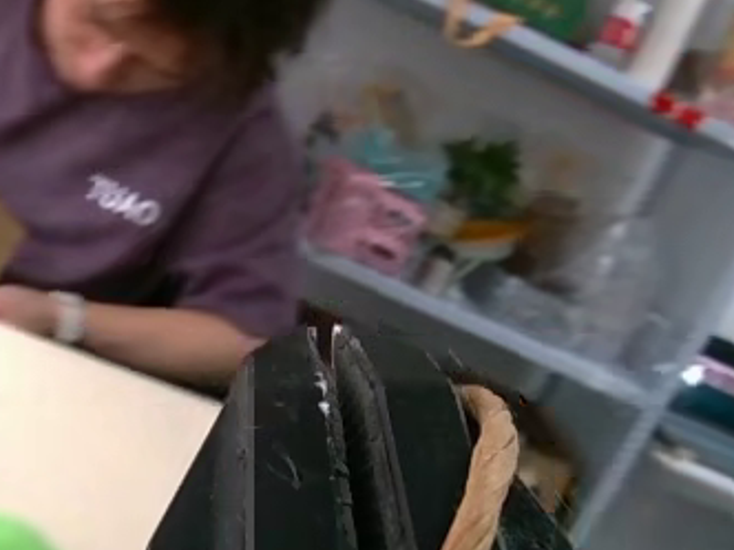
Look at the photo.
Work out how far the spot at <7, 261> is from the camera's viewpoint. 0.841m
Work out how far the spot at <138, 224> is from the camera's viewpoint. 0.895m
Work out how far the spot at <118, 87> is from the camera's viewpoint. 0.810m
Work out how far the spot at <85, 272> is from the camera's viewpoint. 0.897m
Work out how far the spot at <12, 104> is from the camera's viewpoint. 0.823m
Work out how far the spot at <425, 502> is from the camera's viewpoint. 0.065m
